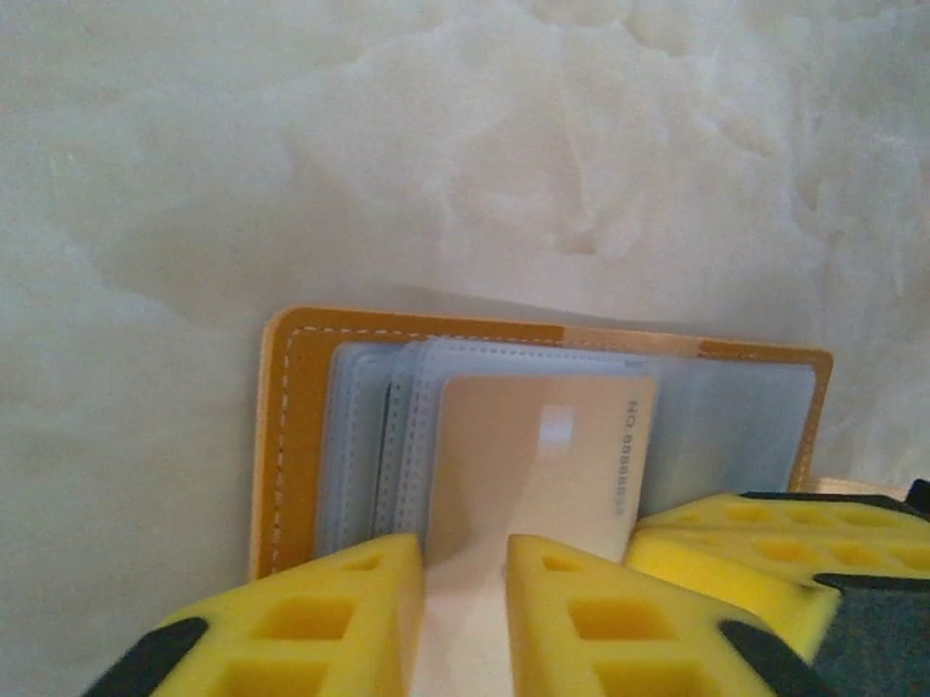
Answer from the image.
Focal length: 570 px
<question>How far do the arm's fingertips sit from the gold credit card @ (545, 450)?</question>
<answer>My estimate: 25 millimetres.</answer>
